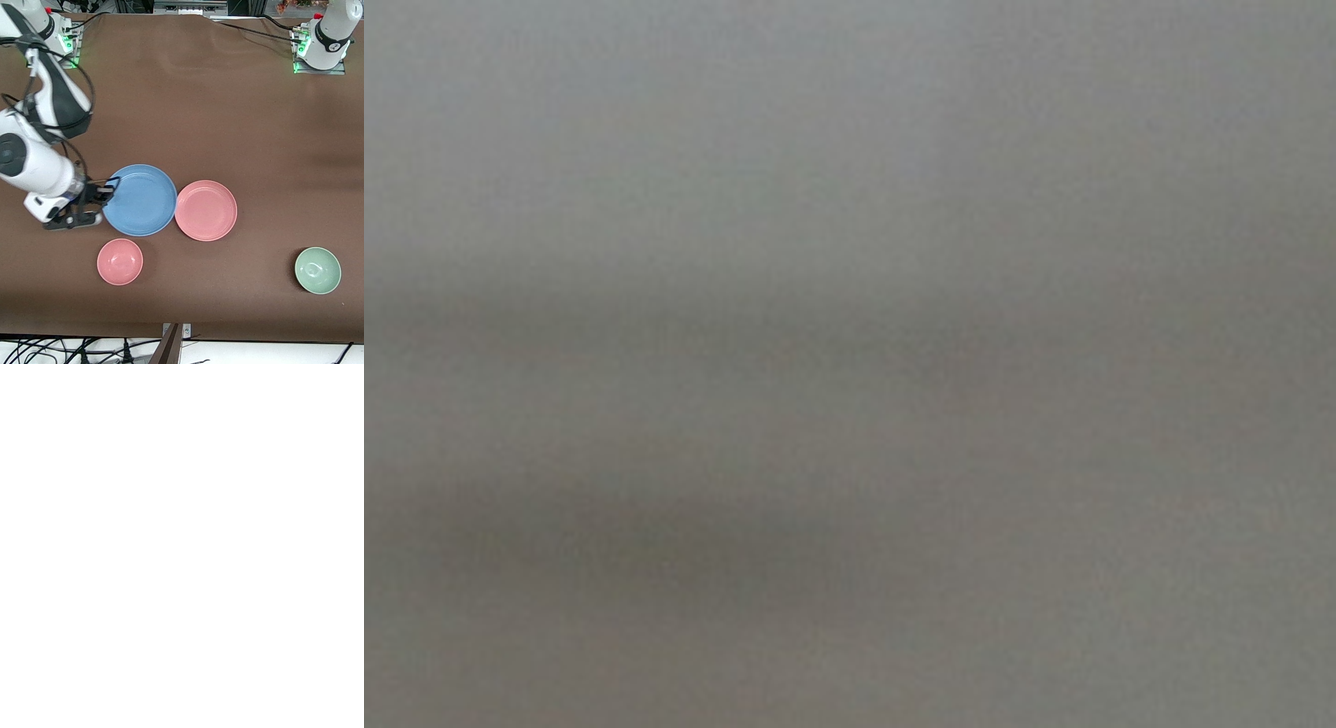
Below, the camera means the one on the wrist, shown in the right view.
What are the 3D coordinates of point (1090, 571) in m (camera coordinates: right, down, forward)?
(0.096, 0.084, 0.601)

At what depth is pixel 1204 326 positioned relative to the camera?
58.3cm

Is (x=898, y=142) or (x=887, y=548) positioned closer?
(x=898, y=142)

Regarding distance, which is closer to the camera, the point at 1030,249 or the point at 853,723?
the point at 1030,249

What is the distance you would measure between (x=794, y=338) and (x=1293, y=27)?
22.3 cm

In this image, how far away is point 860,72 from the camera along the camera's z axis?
53.9 centimetres

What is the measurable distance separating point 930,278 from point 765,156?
8.0cm

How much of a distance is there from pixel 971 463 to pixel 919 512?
2.8 centimetres

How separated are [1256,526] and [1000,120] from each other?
0.654ft

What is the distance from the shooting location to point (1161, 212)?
1.867 feet

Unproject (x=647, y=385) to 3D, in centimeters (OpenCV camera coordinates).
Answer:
(-8.0, 0.8, 55.4)

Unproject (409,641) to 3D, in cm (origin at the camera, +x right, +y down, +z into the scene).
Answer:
(-17.7, 11.2, 56.6)

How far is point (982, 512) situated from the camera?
58.8 cm

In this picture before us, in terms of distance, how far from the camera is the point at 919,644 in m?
0.60

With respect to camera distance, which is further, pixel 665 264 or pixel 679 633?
pixel 679 633

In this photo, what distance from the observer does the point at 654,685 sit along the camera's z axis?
58.5cm

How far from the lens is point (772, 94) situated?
535mm

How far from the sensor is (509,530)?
22.06 inches

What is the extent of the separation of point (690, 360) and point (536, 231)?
7.8cm

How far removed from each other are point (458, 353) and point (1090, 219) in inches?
9.82

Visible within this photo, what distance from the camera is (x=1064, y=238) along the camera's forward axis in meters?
0.57
